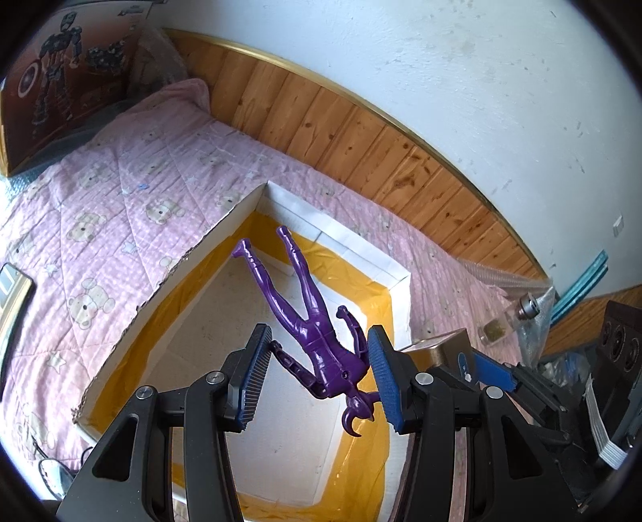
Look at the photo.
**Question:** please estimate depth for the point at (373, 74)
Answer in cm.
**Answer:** around 44.6 centimetres

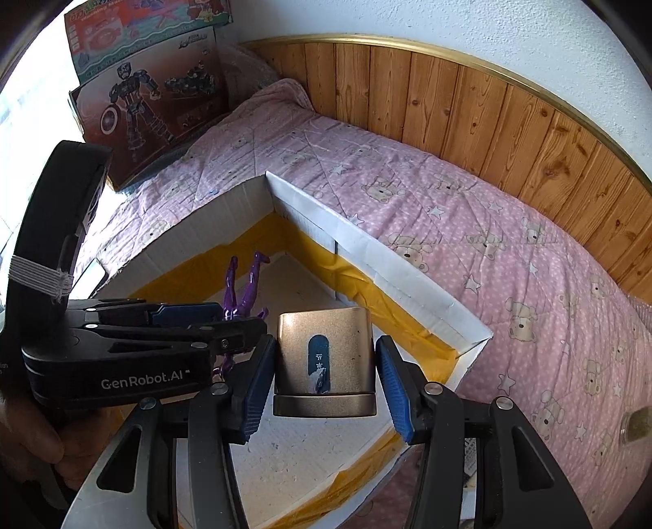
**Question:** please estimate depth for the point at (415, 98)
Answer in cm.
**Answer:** around 37.5 centimetres

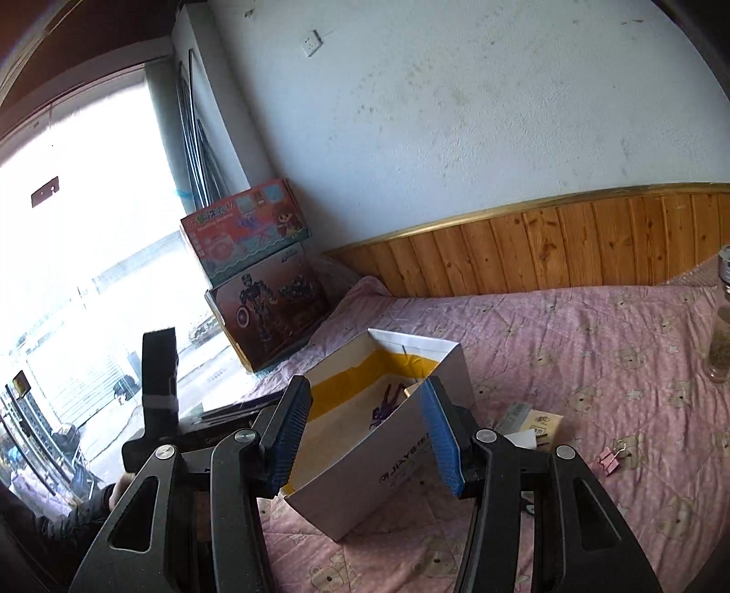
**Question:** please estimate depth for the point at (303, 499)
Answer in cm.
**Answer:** around 24.1 centimetres

